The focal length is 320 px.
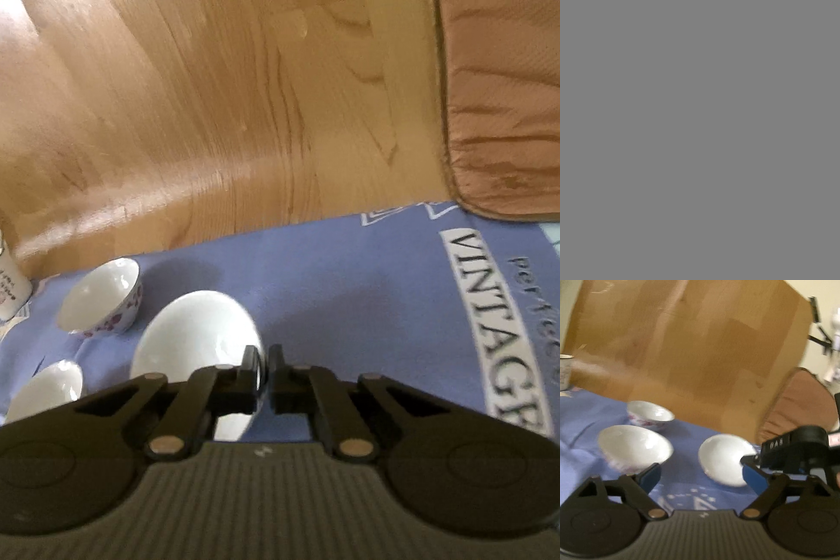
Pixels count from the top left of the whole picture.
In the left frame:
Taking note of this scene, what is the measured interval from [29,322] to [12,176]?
0.234m

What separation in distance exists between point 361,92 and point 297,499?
0.305 metres

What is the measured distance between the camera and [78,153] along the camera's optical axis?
32.3cm

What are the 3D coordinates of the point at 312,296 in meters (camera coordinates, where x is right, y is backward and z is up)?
(0.022, -0.218, -0.011)

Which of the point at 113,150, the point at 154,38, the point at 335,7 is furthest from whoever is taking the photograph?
the point at 113,150

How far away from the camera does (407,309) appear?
18.8 cm

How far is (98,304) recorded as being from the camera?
25.9 centimetres

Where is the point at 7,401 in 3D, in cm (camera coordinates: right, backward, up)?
(-27.6, -22.3, -12.7)

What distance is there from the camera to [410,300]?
19.1 cm

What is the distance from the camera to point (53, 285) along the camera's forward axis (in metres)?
0.359

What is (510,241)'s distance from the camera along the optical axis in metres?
0.196

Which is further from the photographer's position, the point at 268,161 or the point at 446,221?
the point at 268,161

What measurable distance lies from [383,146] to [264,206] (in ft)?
0.442

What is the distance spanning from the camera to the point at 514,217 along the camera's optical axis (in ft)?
0.671

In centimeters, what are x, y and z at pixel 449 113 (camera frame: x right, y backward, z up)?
(16.2, -24.1, 15.4)

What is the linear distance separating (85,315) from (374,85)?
1.097 ft

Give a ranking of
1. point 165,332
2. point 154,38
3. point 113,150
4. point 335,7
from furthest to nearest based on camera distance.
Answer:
point 113,150, point 154,38, point 335,7, point 165,332

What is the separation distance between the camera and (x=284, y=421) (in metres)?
0.156

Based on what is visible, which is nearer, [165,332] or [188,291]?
[165,332]

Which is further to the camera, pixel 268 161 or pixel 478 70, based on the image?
pixel 268 161

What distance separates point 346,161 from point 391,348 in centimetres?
19.8

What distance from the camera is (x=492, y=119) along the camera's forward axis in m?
0.226

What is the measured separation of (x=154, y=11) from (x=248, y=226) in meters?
0.243
